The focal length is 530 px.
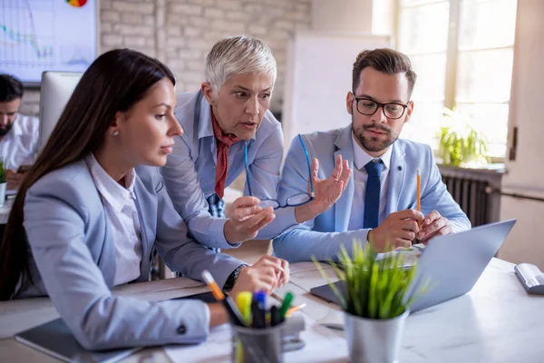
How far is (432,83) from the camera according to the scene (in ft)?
13.6

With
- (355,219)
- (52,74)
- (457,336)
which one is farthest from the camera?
(52,74)

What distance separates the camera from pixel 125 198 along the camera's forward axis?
1.27 metres

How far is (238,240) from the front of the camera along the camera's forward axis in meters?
1.45

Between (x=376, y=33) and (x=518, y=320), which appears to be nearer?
(x=518, y=320)

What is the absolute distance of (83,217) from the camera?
1070 millimetres

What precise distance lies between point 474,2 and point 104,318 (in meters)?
3.69

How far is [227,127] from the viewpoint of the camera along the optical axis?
1771 millimetres

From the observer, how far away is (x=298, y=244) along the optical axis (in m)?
1.63

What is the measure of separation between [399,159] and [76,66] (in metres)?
3.17

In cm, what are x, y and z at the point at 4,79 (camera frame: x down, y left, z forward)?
(-61, 160, 314)

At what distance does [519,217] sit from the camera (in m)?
3.05

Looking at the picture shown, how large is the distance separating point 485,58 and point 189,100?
2.63 meters

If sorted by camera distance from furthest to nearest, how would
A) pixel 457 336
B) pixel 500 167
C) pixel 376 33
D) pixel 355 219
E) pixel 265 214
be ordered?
pixel 376 33 → pixel 500 167 → pixel 355 219 → pixel 265 214 → pixel 457 336

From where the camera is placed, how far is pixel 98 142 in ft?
3.82

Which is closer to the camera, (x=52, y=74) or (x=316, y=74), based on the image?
(x=52, y=74)

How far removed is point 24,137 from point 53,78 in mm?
1500

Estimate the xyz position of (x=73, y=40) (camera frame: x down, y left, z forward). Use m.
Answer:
(-1.11, 1.56, 4.14)

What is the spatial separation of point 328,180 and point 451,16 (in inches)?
115

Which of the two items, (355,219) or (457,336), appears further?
(355,219)

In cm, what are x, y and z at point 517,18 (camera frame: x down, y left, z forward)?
(-92, -139, 298)

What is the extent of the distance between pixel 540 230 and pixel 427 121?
1479mm

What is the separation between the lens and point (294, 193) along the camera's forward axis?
1827 mm
